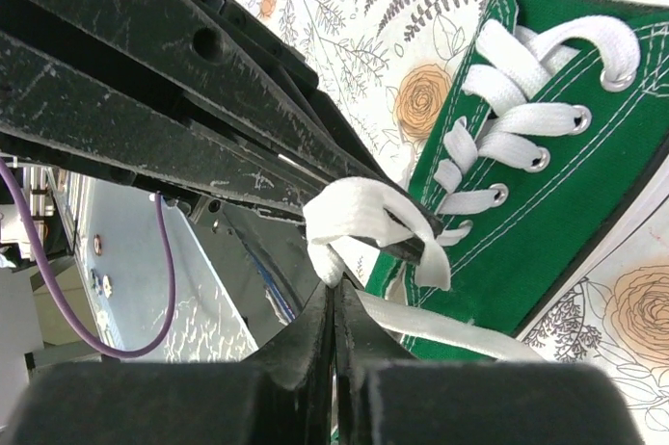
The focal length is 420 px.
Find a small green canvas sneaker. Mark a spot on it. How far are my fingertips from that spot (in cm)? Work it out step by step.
Where the fingertips would meet: pixel (335, 287), depth ≈ 14.9 cm
Small green canvas sneaker: pixel (593, 98), depth ≈ 13.4 cm
Forward = object depth - fingertip depth = 13.4 - 14.9 = -1.5 cm
Right of the fingertips ≈ 8.4 cm
Down from the fingertips ≈ -6.3 cm
Total distance = √(forward² + right² + down²) = √((-1.5)² + 8.4² + (-6.3)²) = 10.6 cm
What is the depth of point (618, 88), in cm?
13.0
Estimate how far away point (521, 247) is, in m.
0.16
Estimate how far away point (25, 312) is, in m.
2.04
